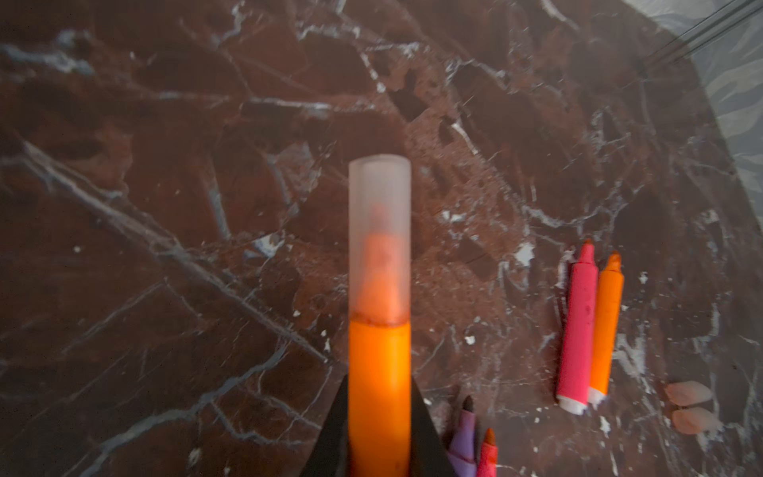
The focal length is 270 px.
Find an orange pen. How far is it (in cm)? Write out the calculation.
Position in the image: (374, 381)
Edges: (349, 315), (409, 316)
Apparent size = √((409 - 349)² + (316 - 315)²) = 60 px
Real size ≈ 1.4 cm
Distance = focal length · real size / apparent size = 270 · 1.4 / 60 = 6.3 cm
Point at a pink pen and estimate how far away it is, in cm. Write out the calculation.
Position in the image: (578, 332)
Edges: (570, 412), (590, 242)
Apparent size = √((590 - 570)² + (412 - 242)²) = 171 px
Real size ≈ 12.0 cm
Distance = focal length · real size / apparent size = 270 · 12.0 / 171 = 18.9 cm
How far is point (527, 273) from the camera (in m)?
0.192
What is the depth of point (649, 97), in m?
0.367
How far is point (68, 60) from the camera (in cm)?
11.2
